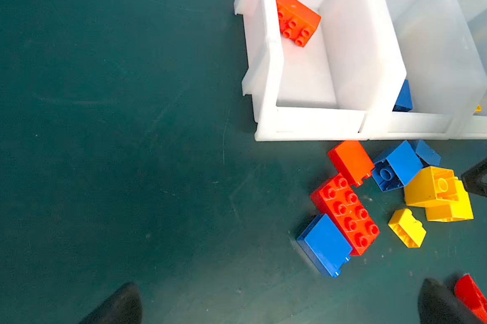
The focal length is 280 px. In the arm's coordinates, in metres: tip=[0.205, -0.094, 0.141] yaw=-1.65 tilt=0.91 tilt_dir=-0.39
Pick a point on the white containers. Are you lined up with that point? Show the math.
White containers: at (316, 125)
Spot straight below the gripper: (209, 266)
Error right in the image: about 0.077 m
Error up in the image: about 0.103 m
Image right, in the arm's axes = (cos(yaw), sin(yaw)) = (cos(-1.65), sin(-1.65)) = (-0.079, -0.997)
Image up, in the arm's axes = (-sin(yaw), cos(yaw)) = (0.997, -0.079)
Move = error right * image right + error up * image up = 0.077 * (-0.079, -0.997) + 0.103 * (0.997, -0.079) = (0.097, -0.085) m
New position = tip + move = (0.205, -0.094) + (0.097, -0.085) = (0.302, -0.179) m
Distance to move = sqrt(0.097^2 + (-0.085)^2) = 0.129 m
Lined up (within 0.02 m)? 0.129 >= 0.02, so no
